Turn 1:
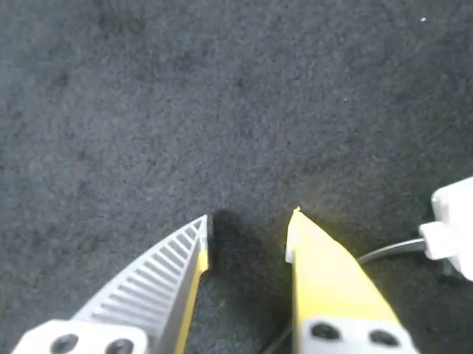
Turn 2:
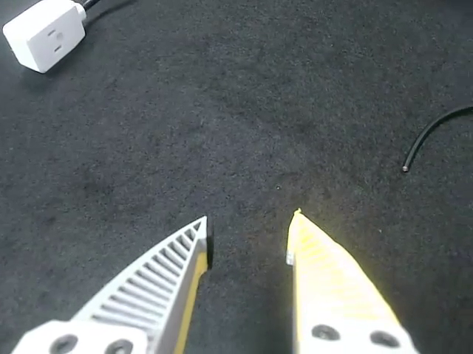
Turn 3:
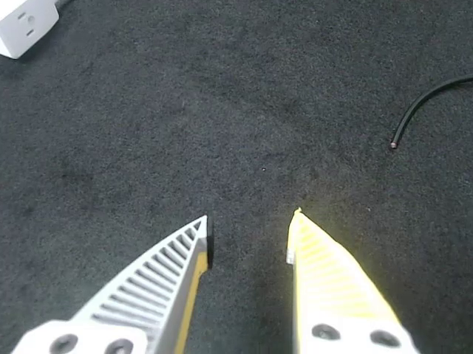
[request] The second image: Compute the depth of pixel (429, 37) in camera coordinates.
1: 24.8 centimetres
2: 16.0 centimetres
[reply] 1
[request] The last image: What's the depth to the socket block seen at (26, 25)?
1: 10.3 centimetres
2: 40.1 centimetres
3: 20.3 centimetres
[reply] 3
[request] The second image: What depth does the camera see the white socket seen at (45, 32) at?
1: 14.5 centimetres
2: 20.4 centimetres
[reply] 2
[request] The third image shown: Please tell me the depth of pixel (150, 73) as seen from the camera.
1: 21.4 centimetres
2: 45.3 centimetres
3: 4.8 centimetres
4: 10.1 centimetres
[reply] 1
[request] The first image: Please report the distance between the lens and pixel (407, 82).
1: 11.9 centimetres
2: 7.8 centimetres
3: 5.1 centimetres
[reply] 1
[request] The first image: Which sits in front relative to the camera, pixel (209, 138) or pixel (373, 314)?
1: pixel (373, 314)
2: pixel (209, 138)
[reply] 1
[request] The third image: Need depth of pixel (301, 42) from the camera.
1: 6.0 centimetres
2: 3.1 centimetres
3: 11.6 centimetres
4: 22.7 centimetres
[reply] 4
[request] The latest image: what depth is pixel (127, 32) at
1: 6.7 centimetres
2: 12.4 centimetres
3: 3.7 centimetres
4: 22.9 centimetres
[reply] 4
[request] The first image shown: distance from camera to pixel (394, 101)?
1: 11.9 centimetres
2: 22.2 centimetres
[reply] 1
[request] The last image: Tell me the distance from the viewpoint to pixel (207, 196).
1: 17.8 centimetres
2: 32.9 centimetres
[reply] 1
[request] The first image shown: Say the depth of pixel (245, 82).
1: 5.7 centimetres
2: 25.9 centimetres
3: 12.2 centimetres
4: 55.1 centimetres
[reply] 3
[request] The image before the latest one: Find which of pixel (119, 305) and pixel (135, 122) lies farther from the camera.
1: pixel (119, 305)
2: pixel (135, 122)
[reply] 2
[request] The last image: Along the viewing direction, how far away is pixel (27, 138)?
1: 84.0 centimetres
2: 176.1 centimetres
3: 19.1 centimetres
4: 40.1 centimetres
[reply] 3
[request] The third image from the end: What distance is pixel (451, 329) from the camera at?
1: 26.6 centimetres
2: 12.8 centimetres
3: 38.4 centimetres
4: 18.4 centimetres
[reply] 2
